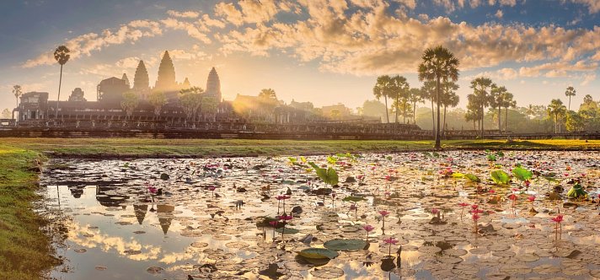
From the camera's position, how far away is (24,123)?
2441 inches

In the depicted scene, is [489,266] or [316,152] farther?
[316,152]

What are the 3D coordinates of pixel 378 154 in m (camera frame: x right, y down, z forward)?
(5.79, 1.08, 27.34)

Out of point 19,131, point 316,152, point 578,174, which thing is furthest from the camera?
point 19,131

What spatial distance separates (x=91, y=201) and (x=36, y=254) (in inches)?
148

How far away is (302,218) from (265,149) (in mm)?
20150

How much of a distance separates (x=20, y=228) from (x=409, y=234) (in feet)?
17.5

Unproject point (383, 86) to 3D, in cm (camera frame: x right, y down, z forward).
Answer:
(1772, -1131, 7869)

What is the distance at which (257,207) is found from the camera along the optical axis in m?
7.19

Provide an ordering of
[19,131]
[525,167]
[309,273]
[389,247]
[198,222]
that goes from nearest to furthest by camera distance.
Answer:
[309,273] < [389,247] < [198,222] < [525,167] < [19,131]

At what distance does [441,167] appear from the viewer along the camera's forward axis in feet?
53.3

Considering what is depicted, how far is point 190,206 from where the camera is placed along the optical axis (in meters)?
7.21

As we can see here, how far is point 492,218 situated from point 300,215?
324cm

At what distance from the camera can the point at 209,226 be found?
5629 millimetres

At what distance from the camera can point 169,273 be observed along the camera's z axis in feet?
12.3

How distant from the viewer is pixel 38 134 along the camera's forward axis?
35.3m

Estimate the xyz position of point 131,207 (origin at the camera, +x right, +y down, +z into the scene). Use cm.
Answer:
(-318, 127, 705)

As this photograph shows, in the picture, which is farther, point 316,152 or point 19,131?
point 19,131

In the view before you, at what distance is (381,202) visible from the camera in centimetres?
766

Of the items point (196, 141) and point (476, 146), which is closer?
point (196, 141)

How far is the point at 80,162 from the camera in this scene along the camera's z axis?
1731 centimetres

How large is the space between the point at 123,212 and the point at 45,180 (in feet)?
19.2

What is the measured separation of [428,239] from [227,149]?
21.1 metres
